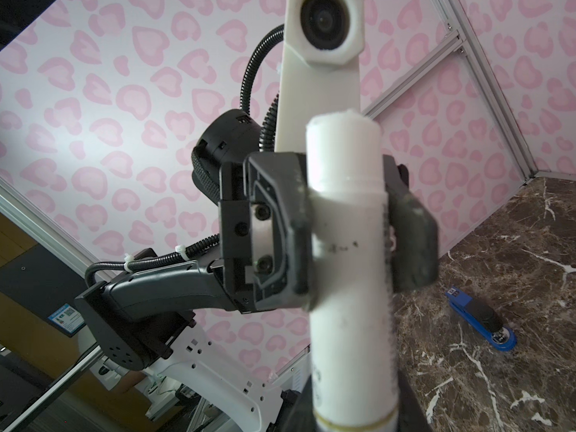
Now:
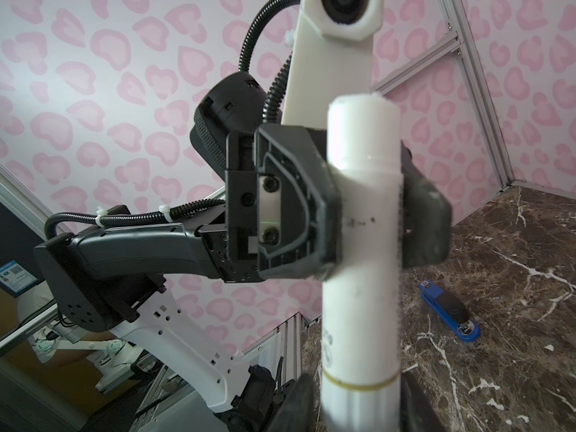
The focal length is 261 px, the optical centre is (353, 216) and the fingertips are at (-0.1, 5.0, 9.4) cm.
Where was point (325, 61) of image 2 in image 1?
[312, 87]
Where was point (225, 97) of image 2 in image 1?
[218, 137]
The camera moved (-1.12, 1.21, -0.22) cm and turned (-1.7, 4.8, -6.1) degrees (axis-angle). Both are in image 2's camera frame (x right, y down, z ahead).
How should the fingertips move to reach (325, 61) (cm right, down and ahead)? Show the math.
Same point in image 1: (312, 87)
Lens distortion: small, but non-square pixels can throw off triangulation
Depth by eye ~ 13.1 cm
Right of the camera ~ -1.4 cm
Down from the camera ~ -7.3 cm
From the fingertips = (right, down, depth) - fingertips = (-1.4, -7.3, 13.1) - (-0.1, 5.0, 9.4) = (-1.3, -12.3, 3.7) cm
Between the fingers? no
